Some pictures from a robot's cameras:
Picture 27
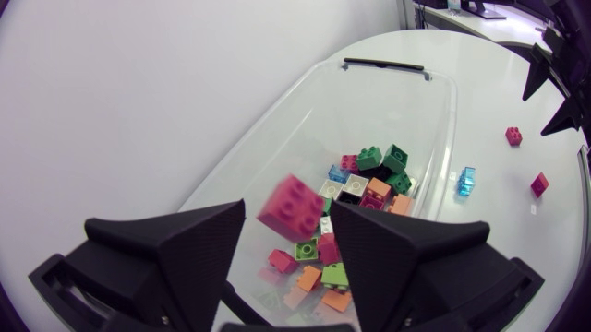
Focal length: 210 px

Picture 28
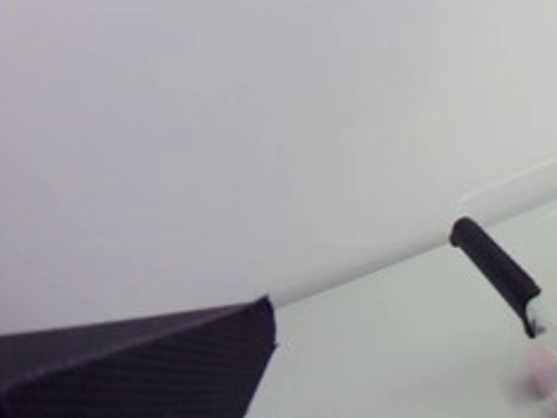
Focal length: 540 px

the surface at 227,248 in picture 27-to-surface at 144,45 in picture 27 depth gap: 216 mm
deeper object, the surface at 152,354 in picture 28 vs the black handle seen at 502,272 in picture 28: The black handle seen at 502,272 in picture 28
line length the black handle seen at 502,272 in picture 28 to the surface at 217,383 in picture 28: 226 mm
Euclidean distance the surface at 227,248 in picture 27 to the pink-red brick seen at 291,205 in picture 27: 40 mm
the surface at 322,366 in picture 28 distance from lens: 558 mm
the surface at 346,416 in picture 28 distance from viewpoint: 476 mm
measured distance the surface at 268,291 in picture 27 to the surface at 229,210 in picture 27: 252 mm
